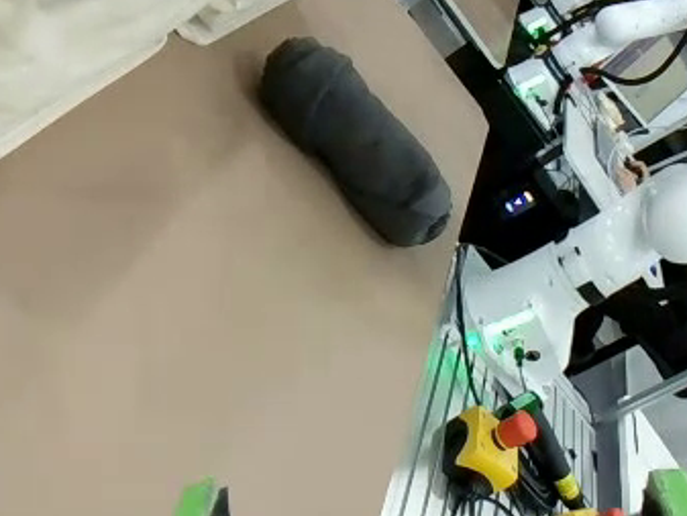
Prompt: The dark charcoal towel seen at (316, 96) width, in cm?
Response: 6.9

